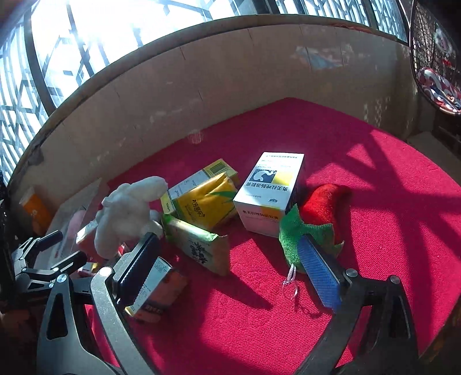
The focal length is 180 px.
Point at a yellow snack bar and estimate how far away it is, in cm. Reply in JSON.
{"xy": [207, 206], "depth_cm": 19.4}
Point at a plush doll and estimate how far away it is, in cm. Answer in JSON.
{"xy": [125, 218], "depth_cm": 17.0}
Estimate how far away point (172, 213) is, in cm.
20.0
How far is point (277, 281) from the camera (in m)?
0.140
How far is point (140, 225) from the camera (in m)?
0.179
